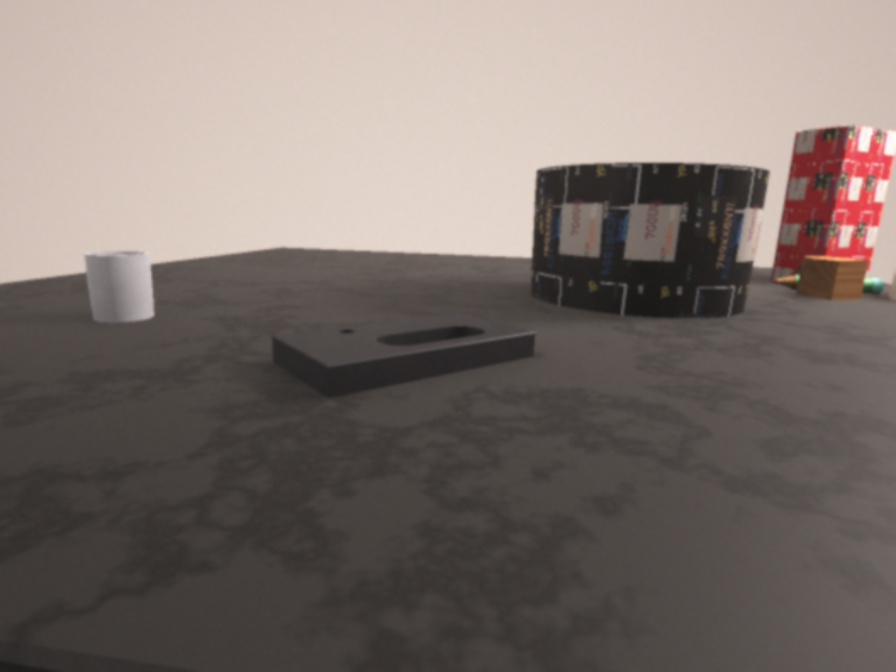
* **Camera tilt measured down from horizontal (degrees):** 13
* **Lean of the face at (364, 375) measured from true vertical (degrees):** 0
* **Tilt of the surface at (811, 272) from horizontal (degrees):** 90
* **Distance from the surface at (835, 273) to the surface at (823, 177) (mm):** 161
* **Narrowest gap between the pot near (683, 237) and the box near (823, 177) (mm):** 202
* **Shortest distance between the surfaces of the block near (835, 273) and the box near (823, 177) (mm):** 63
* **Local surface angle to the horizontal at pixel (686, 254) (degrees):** 88
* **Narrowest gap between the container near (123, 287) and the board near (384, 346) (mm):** 137
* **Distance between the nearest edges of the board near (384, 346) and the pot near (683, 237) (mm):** 137
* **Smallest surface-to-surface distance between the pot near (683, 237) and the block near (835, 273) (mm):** 113
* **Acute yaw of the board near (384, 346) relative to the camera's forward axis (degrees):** 52
